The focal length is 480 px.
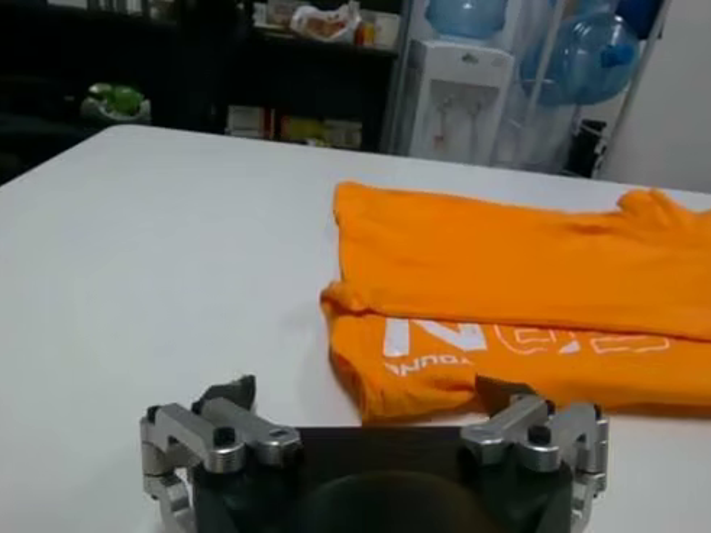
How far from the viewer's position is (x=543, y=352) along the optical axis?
0.286m

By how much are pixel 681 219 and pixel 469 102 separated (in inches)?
47.39

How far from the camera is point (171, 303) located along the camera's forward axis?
0.931ft

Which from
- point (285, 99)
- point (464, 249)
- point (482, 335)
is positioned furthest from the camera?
point (285, 99)

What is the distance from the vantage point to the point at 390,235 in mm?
400

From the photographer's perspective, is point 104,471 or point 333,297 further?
point 333,297

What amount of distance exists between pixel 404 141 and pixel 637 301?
56.17 inches

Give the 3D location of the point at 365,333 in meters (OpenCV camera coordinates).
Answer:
(0.006, 0.039, 0.277)

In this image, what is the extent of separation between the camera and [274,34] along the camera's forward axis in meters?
1.521

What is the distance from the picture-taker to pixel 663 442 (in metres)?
0.238

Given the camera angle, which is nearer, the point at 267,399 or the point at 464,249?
the point at 267,399

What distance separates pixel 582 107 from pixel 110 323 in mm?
2108

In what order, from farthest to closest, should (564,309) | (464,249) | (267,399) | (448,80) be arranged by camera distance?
(448,80) → (464,249) → (564,309) → (267,399)

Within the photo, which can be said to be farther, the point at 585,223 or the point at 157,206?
the point at 585,223

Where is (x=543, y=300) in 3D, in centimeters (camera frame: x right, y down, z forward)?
(13.3, 2.4, 34.0)

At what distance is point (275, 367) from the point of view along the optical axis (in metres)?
0.247

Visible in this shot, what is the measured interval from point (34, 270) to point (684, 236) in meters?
0.573

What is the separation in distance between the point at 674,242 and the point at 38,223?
0.562 metres

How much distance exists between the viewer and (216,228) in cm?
38.0

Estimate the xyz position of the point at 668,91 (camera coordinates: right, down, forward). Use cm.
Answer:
(129.9, -72.3, 199.7)

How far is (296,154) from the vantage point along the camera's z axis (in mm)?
583

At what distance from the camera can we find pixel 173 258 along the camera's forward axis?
0.330m

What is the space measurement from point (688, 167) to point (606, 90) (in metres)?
0.946
